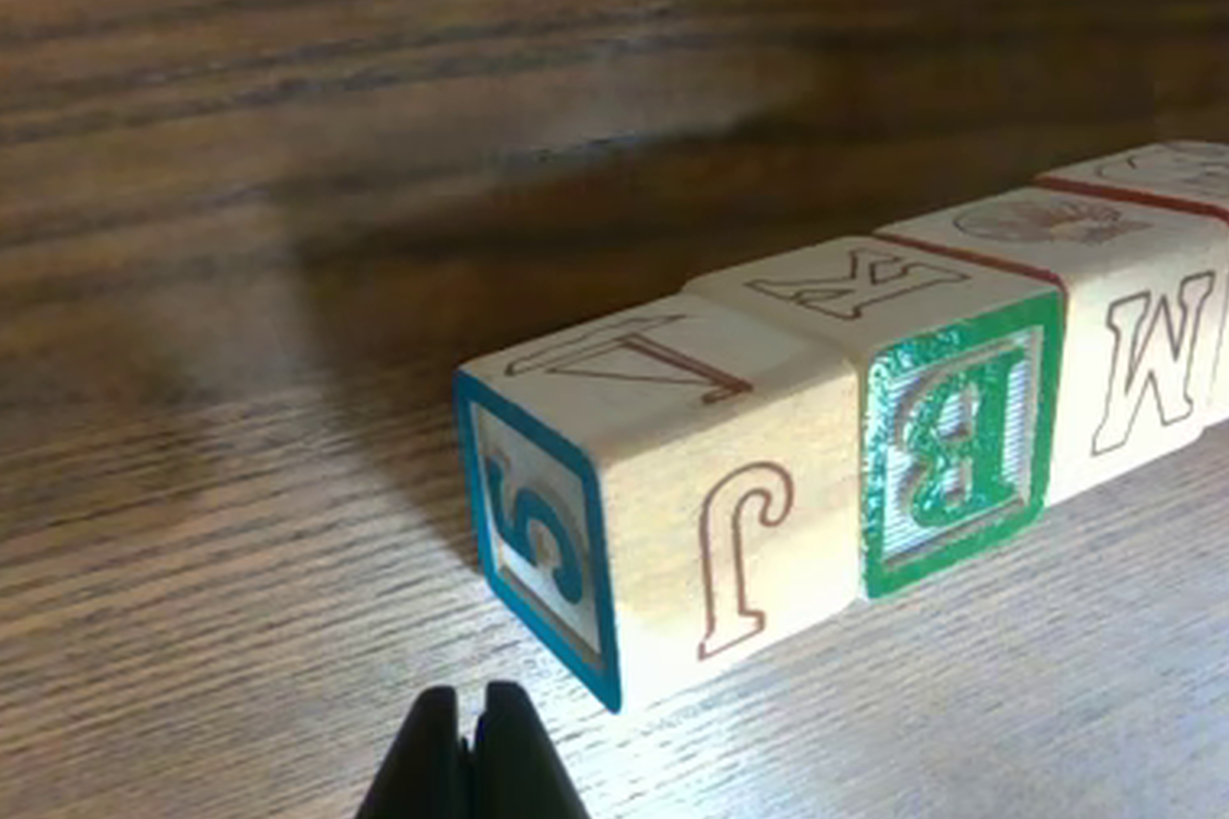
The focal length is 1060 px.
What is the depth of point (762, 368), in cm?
10.3
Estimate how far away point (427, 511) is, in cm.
12.2
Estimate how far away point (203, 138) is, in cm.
9.9
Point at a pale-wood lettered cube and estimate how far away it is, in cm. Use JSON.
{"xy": [655, 427], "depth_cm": 9.5}
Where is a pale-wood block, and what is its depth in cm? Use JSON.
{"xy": [1133, 255], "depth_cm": 12.0}
